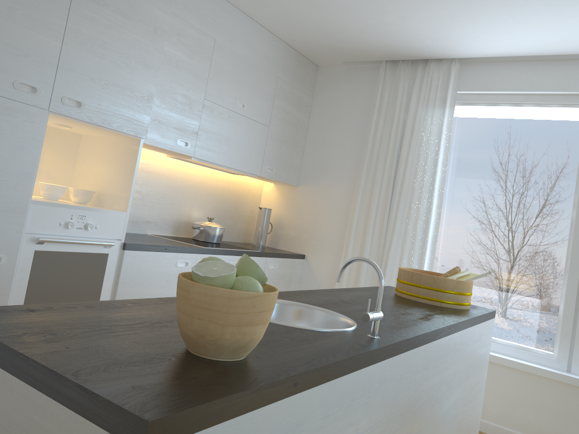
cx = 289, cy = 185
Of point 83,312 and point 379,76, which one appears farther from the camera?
point 379,76

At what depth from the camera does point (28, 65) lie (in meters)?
2.26

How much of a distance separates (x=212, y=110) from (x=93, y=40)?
1.16 metres

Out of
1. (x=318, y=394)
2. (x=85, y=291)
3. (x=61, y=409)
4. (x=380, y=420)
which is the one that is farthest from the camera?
(x=85, y=291)

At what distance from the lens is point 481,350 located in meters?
2.43

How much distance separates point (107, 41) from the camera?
2582 mm

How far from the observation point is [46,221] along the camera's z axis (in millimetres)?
2427

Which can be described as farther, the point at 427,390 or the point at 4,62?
the point at 4,62

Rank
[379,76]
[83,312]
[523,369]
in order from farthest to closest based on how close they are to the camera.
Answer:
[379,76] > [523,369] > [83,312]

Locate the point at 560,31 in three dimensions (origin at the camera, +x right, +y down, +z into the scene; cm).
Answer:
(172, -98, 318)

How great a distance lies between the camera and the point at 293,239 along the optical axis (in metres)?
4.58

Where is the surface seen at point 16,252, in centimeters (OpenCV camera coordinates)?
(-126, 31, 230)

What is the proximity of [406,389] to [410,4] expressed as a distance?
96.3 inches

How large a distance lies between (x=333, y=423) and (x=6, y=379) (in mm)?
664

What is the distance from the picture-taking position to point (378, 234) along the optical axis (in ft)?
13.4

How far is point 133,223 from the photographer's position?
359cm

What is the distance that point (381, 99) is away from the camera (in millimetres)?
4262

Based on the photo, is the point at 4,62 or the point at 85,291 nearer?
the point at 4,62

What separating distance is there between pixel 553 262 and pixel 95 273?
9.92ft

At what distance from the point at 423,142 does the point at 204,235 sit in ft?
6.15

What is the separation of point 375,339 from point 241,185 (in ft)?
10.8

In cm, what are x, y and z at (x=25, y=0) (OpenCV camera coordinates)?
(-117, -82, 222)

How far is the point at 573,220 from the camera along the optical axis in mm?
3484
